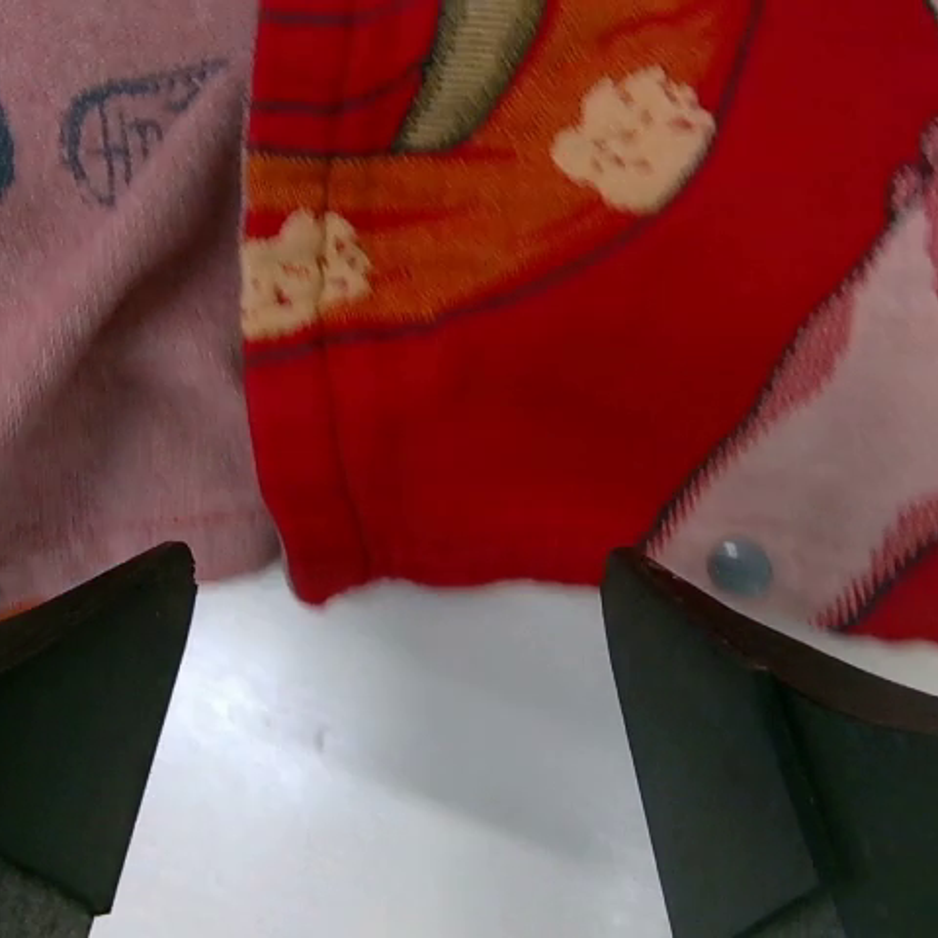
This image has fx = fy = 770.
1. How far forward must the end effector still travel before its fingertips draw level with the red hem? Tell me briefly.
Around 1.4 inches to go.
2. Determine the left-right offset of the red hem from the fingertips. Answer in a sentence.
It comes to 0.4 inches right.
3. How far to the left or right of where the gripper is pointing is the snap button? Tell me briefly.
3.2 inches right to line up with the snap button.
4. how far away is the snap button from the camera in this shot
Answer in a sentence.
It's 7.3 inches away.
